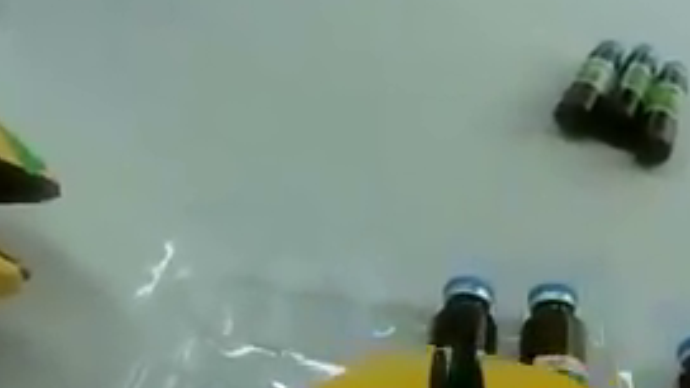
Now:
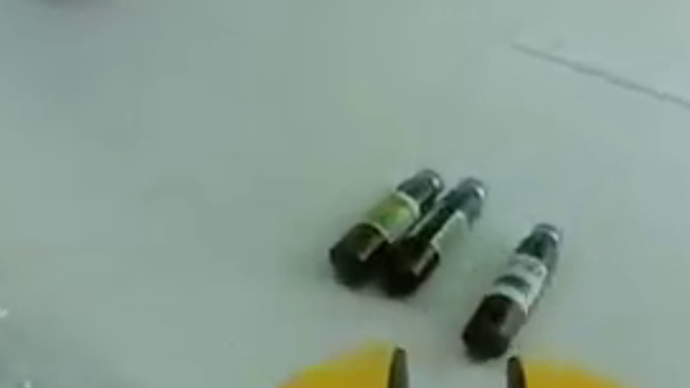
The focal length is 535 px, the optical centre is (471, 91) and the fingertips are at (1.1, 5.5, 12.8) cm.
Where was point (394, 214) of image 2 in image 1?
[599, 73]
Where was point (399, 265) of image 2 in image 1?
[614, 111]
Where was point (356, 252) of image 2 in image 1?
[582, 104]
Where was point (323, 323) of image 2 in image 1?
[557, 178]
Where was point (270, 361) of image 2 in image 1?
[514, 226]
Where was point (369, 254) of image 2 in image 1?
[592, 105]
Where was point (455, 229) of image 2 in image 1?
[645, 78]
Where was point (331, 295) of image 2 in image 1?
[560, 151]
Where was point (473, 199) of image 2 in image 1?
[648, 57]
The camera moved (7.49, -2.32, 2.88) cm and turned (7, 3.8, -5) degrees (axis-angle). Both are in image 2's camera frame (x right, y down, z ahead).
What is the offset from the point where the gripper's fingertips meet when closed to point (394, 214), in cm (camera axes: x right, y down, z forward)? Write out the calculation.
Same point in image 1: (599, 73)
Lens distortion: small
Corrected for the turn = (599, 73) rotated by (-7, -3.8, 5) degrees = (561, 148)
Disparity in x = 561 - 394 = 167 px
Pixels from centre = 561 - 471 = 90 px
Depth = (focal length × move right - pixels from centre × move ahead) / disparity = (535 × 7.49 - 90 × 2.88) / 167 = (4007.15 - 259.2) / 167 = 3747.95 / 167 = 22.4 cm
Right of the camera = (x - centre x) × depth / focal length = (394 - 471) × 22.4 / 535 = -3.2 cm
Down from the camera = (y - centre y) × depth / focal length = (214 - 91) × 22.4 / 535 = 5.1 cm
Offset = (right, down, depth) - fingertips = (-3.2, 5.1, 22.4) - (1.1, 5.5, 12.8) = (-4.3, -0.4, 9.6) cm
Would the fingertips close on that exact spot? no
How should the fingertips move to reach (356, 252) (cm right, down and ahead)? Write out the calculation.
Same point in image 1: (582, 104)
Lens distortion: small
Corrected for the turn = (582, 104) rotated by (-7, -3.8, 5) degrees = (542, 177)
Disparity in x = 542 - 356 = 186 px
Pixels from centre = 542 - 471 = 71 px
Depth = (focal length × move right - pixels from centre × move ahead) / disparity = (535 × 7.49 - 71 × 2.88) / 186 = (4007.15 - 204.48) / 186 = 3802.67 / 186 = 20.4 cm
Right of the camera ≈ -4.6 cm
Down from the camera ≈ 6.5 cm
Offset = (right, down, depth) - fingertips = (-4.6, 6.5, 20.4) - (1.1, 5.5, 12.8) = (-5.7, 1.0, 7.6) cm
Would the fingertips close on that exact spot? no
